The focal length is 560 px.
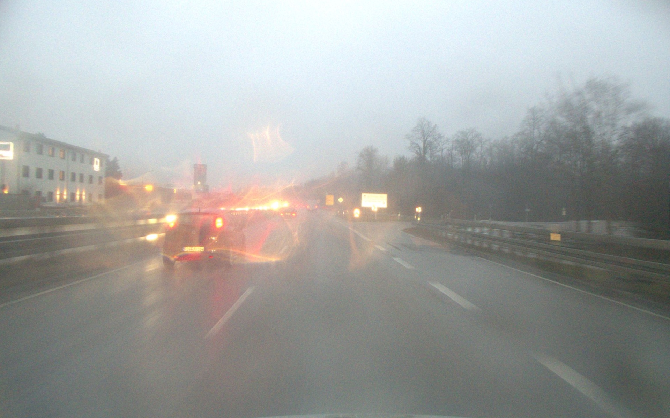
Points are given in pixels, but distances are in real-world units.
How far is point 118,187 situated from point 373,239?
86.0 ft

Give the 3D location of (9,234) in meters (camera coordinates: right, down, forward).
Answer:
(-6.81, 0.58, 11.61)

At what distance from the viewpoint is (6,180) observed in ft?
218

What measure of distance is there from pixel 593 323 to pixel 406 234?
193ft

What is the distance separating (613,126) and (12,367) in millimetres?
39626

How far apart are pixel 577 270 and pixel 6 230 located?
13.6 m

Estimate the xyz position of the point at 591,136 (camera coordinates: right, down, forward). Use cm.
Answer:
(1451, -381, 3254)

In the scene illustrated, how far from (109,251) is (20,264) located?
151 inches

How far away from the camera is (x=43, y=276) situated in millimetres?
11438

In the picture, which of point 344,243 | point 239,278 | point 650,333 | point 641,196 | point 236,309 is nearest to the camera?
point 650,333

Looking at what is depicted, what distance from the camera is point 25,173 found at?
66.9m

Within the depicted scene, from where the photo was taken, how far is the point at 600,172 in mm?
37192

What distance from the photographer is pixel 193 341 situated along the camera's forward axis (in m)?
6.44

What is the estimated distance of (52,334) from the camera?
6.81 m

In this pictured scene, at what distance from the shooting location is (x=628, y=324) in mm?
8020

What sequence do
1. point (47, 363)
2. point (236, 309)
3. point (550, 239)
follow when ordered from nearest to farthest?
point (47, 363)
point (236, 309)
point (550, 239)

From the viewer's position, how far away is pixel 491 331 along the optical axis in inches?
283

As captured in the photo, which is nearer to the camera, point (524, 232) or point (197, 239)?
point (197, 239)

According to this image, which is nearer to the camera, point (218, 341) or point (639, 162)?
point (218, 341)

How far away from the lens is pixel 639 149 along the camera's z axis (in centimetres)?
2483

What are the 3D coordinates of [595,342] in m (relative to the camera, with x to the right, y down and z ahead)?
(3.10, 1.58, 6.84)

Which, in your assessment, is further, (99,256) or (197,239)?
(99,256)

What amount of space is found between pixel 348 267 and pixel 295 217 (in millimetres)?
12600
